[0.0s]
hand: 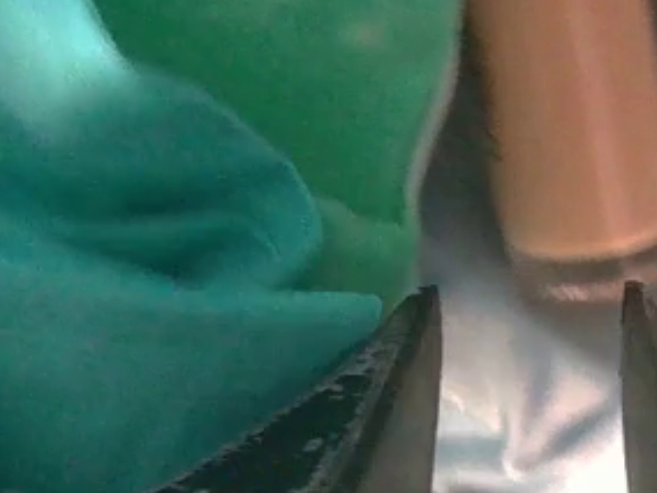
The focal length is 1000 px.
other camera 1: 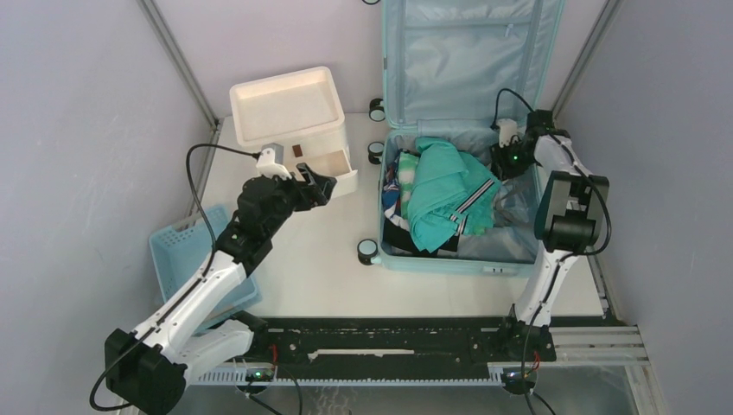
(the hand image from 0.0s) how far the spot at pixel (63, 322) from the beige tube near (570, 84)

Estimated: 7.5 cm.

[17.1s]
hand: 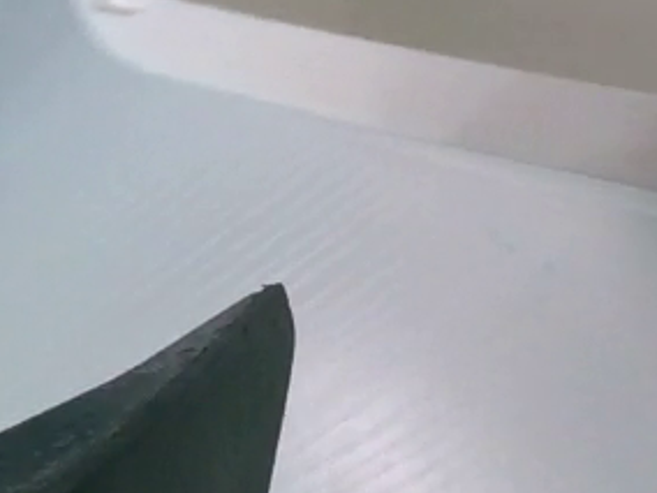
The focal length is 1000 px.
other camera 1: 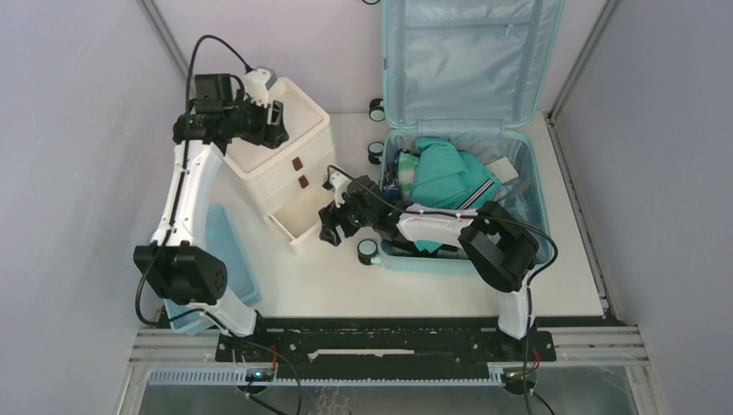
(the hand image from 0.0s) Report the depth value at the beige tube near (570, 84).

Close to 13.8 cm.

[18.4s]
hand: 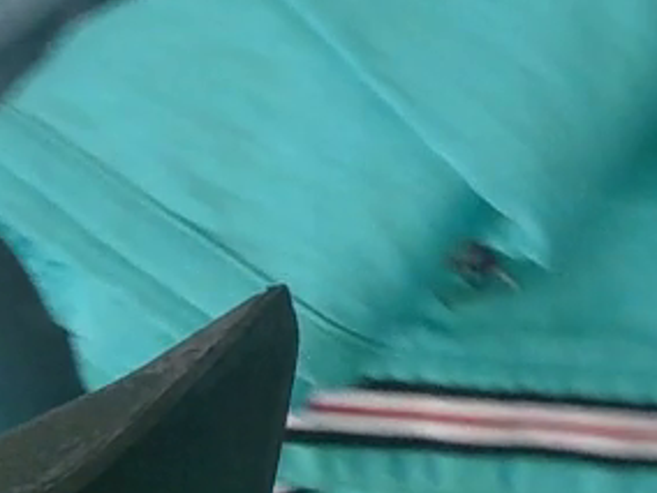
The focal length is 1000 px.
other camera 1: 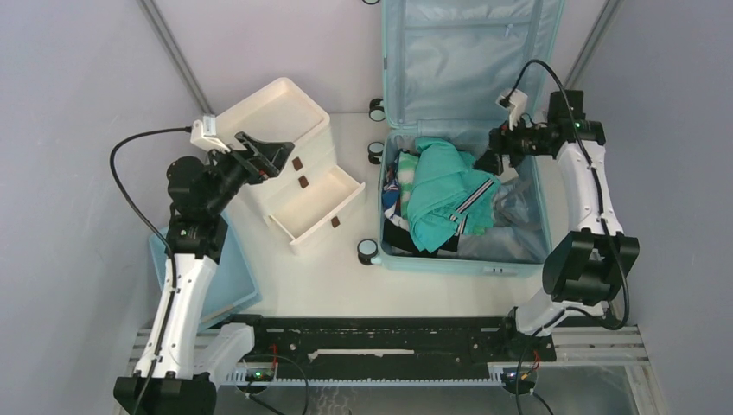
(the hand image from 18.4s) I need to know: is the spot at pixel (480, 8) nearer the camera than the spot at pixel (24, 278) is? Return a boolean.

True

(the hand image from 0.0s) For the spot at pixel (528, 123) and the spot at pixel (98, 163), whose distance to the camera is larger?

the spot at pixel (528, 123)

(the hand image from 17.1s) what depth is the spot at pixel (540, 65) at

Estimated at 22.4 cm.

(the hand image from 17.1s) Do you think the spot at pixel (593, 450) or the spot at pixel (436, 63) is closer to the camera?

Looks like the spot at pixel (436, 63).

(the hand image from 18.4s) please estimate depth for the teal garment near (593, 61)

It's about 19.6 cm away.

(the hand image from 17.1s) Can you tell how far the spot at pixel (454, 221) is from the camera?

That's 23.2 cm.

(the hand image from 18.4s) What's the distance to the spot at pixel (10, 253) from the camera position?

Roughly 41.9 cm.

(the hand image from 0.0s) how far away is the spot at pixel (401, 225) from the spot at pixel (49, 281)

Around 5.3 cm, point to point.

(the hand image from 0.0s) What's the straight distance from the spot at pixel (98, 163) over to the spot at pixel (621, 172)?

That's roughly 7.6 cm.

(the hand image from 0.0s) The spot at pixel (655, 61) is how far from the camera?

I'd estimate 14.7 cm.

